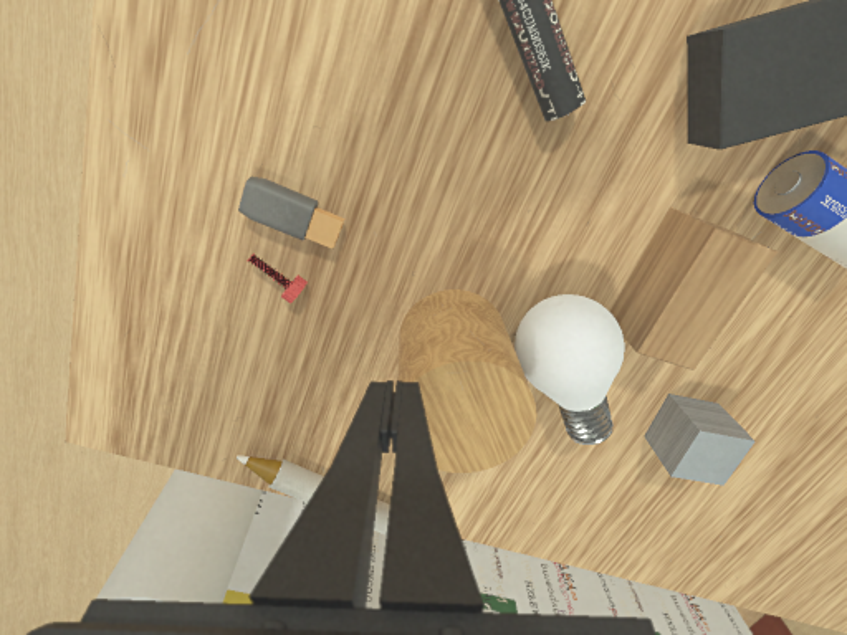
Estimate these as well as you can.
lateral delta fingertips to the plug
57 mm left
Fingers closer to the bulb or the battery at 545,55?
the bulb
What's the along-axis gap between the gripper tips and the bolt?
89 mm
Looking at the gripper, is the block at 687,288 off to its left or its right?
right
